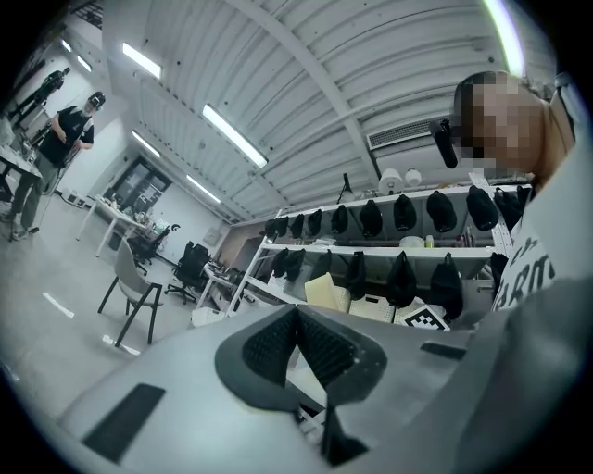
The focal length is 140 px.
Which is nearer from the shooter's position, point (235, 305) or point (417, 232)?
point (417, 232)

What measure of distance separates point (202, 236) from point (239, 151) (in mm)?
3570

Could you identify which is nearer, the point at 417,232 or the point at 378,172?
the point at 417,232

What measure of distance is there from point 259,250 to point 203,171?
3.495m

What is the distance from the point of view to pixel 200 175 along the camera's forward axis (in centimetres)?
351.0

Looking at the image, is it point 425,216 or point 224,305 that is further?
point 224,305

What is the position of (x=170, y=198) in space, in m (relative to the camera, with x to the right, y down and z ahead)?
(-4.492, -1.378, 3.909)

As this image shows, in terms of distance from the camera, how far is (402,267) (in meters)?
0.558

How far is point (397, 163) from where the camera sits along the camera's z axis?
1.226 metres

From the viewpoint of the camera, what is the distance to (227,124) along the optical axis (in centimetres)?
144.6

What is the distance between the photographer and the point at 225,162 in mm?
2761

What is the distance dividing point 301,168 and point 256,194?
1694 millimetres

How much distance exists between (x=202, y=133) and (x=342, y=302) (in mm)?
3540

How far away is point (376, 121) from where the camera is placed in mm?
1198

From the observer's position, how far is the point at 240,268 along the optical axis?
273.8cm

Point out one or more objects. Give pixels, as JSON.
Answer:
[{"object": "person", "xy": [65, 139]}]

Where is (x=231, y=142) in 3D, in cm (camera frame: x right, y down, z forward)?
(-122.7, -180.9, 222.0)

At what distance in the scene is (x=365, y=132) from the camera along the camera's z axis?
53.87 inches
